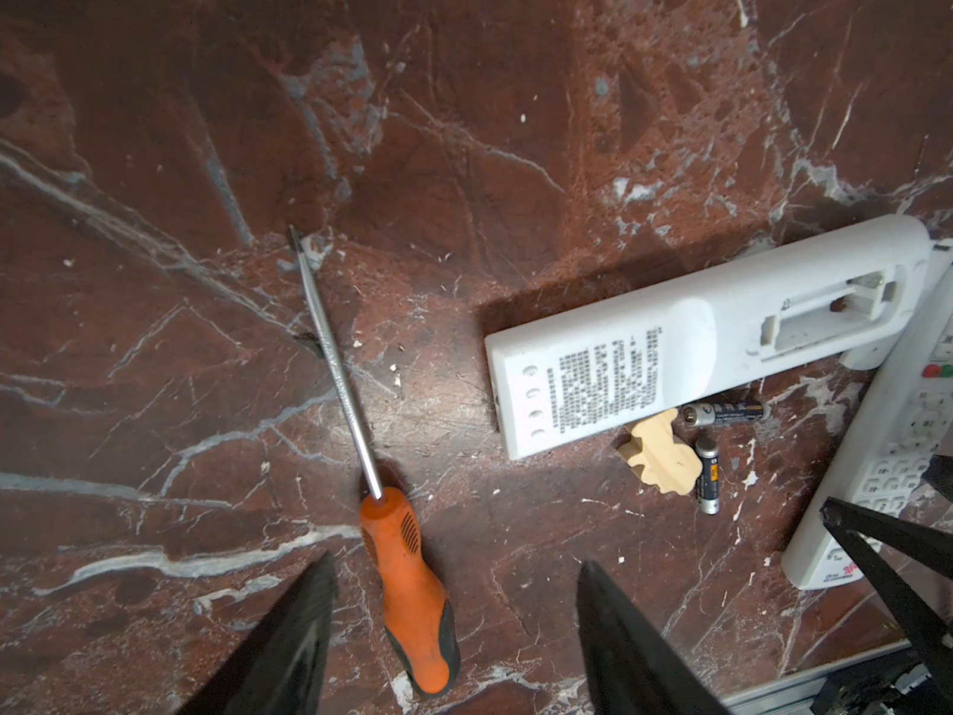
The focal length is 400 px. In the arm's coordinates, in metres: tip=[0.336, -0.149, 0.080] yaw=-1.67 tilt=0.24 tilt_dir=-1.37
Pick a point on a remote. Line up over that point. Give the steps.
Remote: pixel (626, 365)
Spot straight below the gripper: (407, 420)
Gap right in the picture: about 0.079 m
Gap up in the picture: about 0.023 m
Picture right, in the arm's axes = (cos(yaw), sin(yaw)) = (cos(-1.67), sin(-1.67)) = (-0.099, -0.995)
Picture up, in the arm's axes = (-sin(yaw), cos(yaw)) = (0.995, -0.099)
Move = gap right * picture right + gap up * picture up = 0.079 * (-0.099, -0.995) + 0.023 * (0.995, -0.099) = (0.015, -0.081) m
New position = tip + move = (0.336, -0.149) + (0.015, -0.081) = (0.351, -0.230) m
Distance to move = sqrt(0.015^2 + (-0.081)^2) = 0.082 m
Lined up before moving (within 0.02 m)? 0.082 >= 0.02, so no
